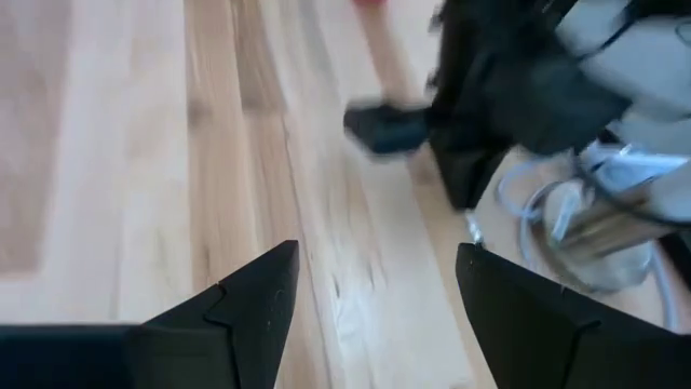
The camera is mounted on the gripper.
distance from camera to the spot at pixel <120, 110>? [millimeters] Roughly is fine.
Approximately 275 mm
distance from camera to the spot at pixel <468, 215>? [millimeters] Roughly is fine.
Approximately 295 mm
distance from camera to the spot at pixel <93, 142>? [millimeters] Roughly is fine.
Approximately 259 mm
distance from camera to the spot at pixel <138, 280>? [millimeters] Roughly is fine.
Approximately 224 mm
distance from camera to the spot at pixel <626, 27>? [millimeters] Roughly is fine.
Approximately 150 mm
distance from camera to the spot at pixel <106, 107>? [millimeters] Roughly is fine.
Approximately 273 mm
Roughly how far is the spot at pixel <504, 106> from the spot at pixel <468, 215> in the actual scene? [millimeters] Roughly is fine.
Approximately 125 mm
I'd like to know the distance between the spot at pixel <626, 27> and the spot at pixel <106, 107>. [millimeters] Roughly is fine.
Approximately 334 mm
